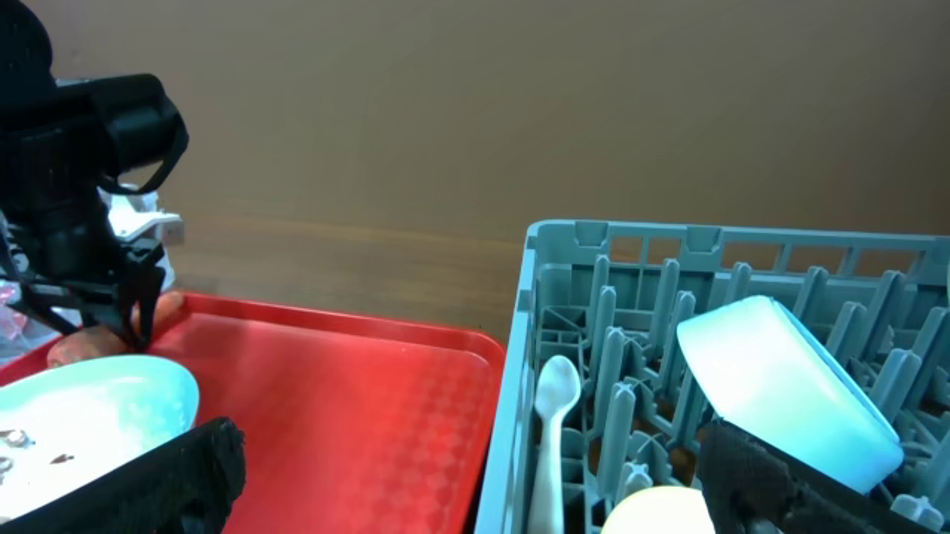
Query: How far away along the pointing direction is the white spoon at (554,393) from the gripper fingertips? A rough figure will do. Answer in a sentence.
Result: The approach depth from the fingertips to the white spoon at (554,393) is about 19 cm.
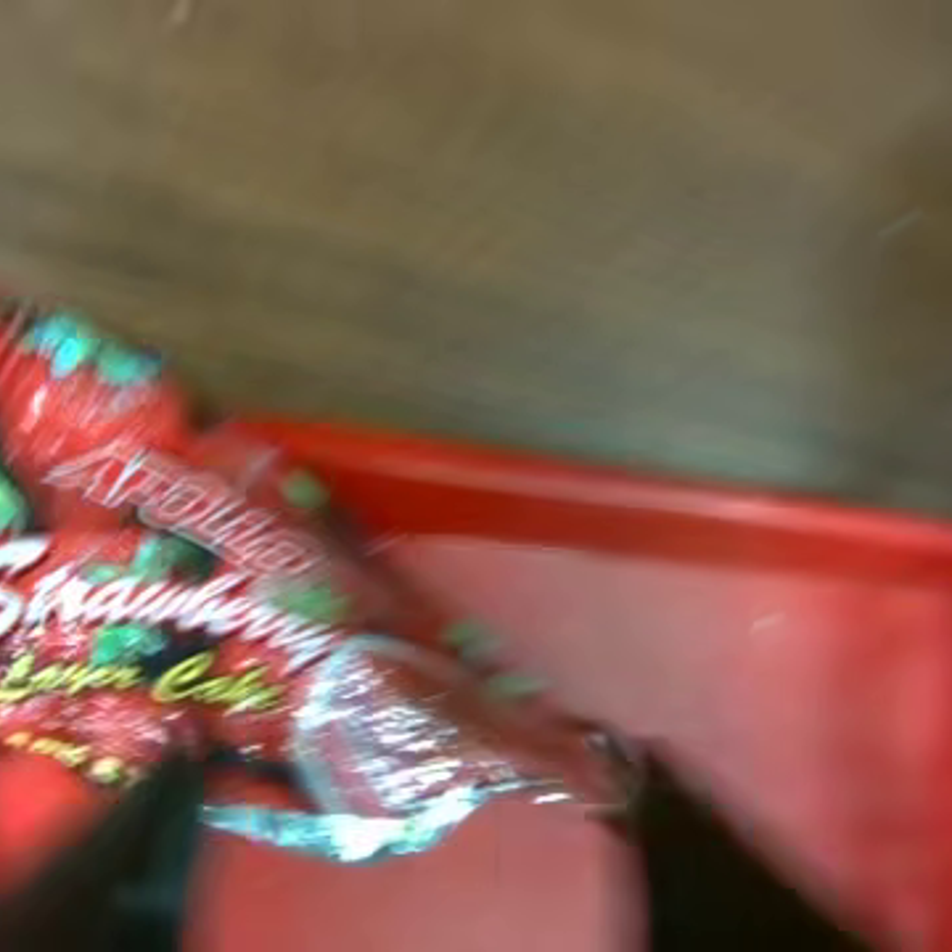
Query: How far away along the pointing direction is the red-and-white snack wrapper at (149,622) from the gripper fingertips? A rough figure will do. Answer in a sentence.
Result: The approach depth from the fingertips to the red-and-white snack wrapper at (149,622) is about 2 cm.
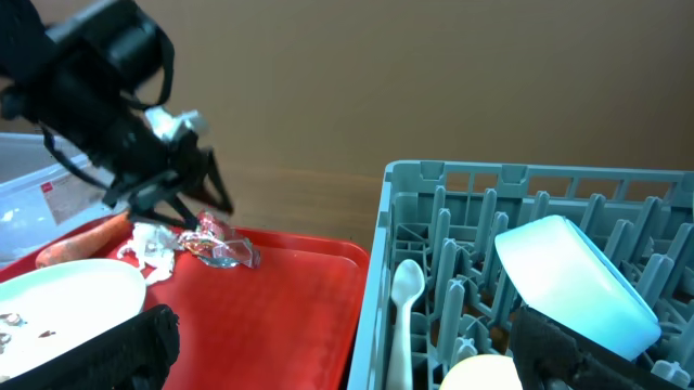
Query: How far away along the pointing direction is the orange carrot at (81,244) from the gripper fingertips? A rough figure will do. Answer in a sentence.
Result: The approach depth from the fingertips to the orange carrot at (81,244) is about 28 cm.
